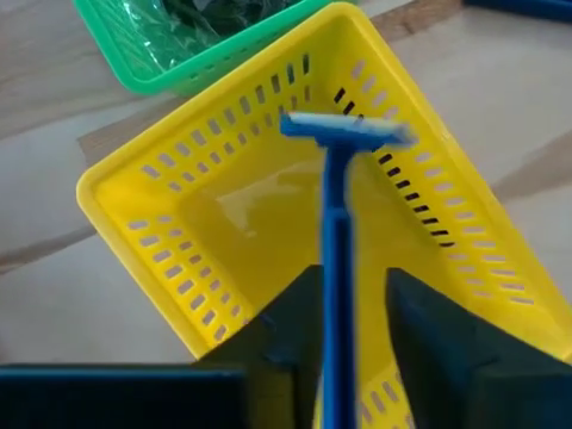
What's the planar correction from the current tool axis to the blue disposable razor seen at (336, 204), in mm? Roughly is fine.
Answer:
left 5, then up 23
How far is it, along the gripper's heading, from the fingertips to the yellow slotted plastic basket seen at (231, 215), in mm? Roughly is fine.
Answer:
79
Lateral offset, tool tip to the yellow slotted plastic basket seen at (231, 215), in mm? Roughly is fine.
Answer:
left 52
